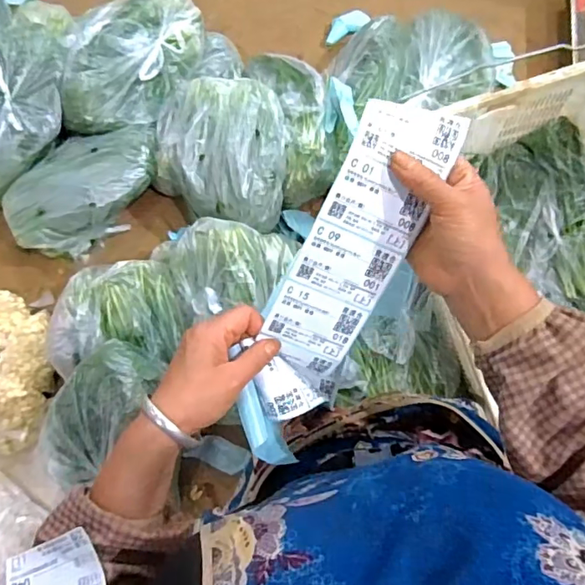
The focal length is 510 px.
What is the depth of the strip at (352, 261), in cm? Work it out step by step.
Edges: (422, 108), (295, 367)
Physical span ~ 21.6 cm
Span in pixels = sqrt((422 - 295)**2 + (367 - 108)**2) = 288 px
Depth = focal length * physical span / span in pixels = 510 * 21.6 / 288 = 38.2 cm
